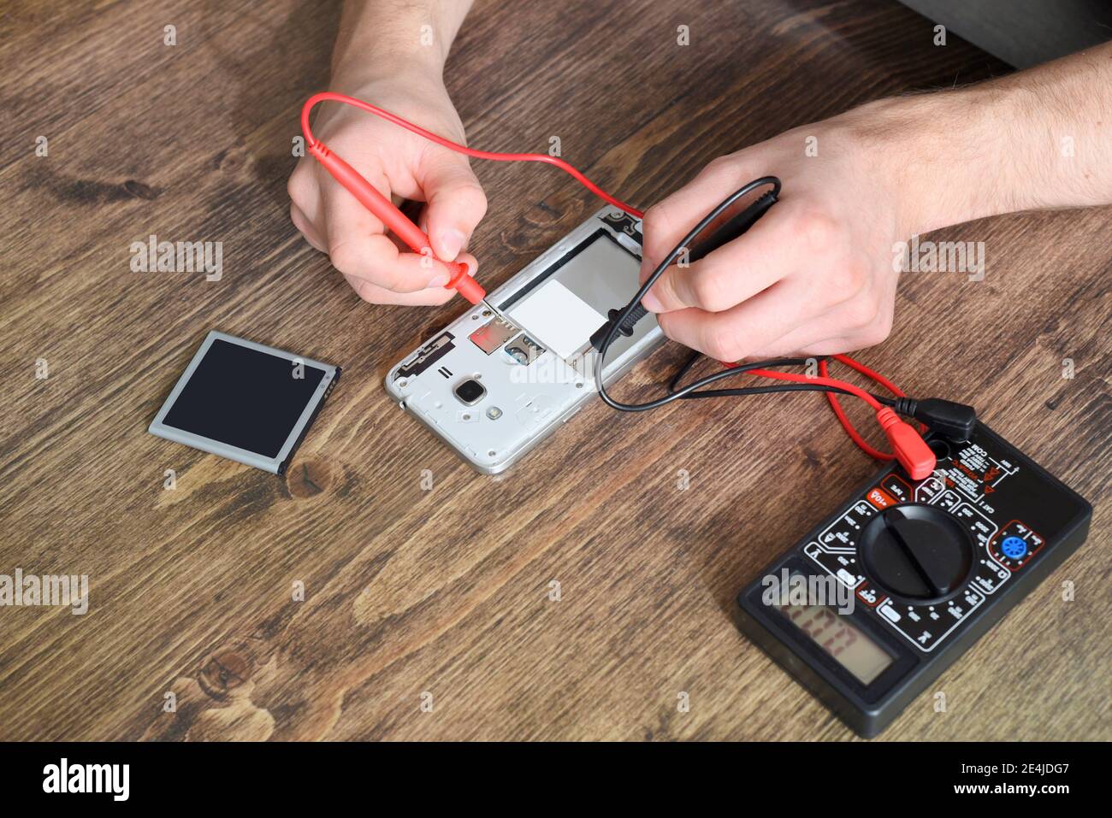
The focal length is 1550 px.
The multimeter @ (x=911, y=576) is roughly 70mm across.
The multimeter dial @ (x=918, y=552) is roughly 42mm across.
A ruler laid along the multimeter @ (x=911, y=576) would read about 121mm.
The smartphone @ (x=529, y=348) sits 631mm from the camera.
